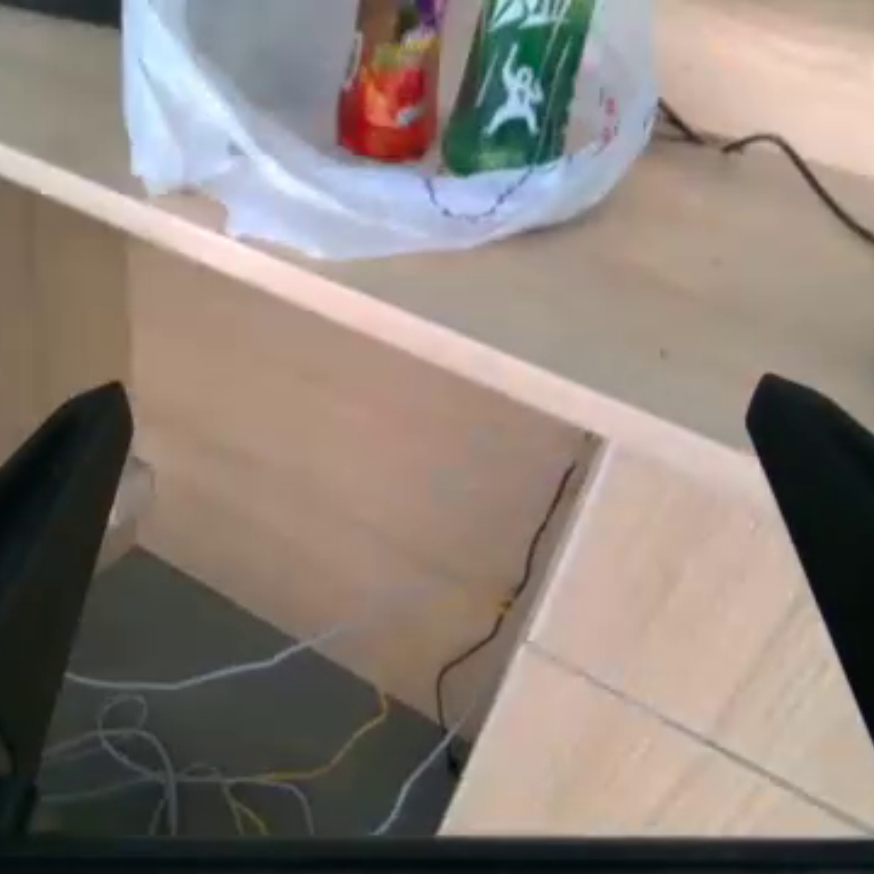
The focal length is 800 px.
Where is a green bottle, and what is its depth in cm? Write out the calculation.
Pixel: (506, 125)
Edges: (463, 73), (572, 97)
Size in pixels = sqrt((572 - 463)^2 + (97 - 73)^2) = 112 px
Physical size: about 5.9 cm
Distance from the camera = focal length * physical size / size in pixels = 800 * 5.9 / 112 = 42.1 cm
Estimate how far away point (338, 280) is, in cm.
36.1
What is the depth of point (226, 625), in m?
1.343
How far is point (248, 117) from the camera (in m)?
0.399
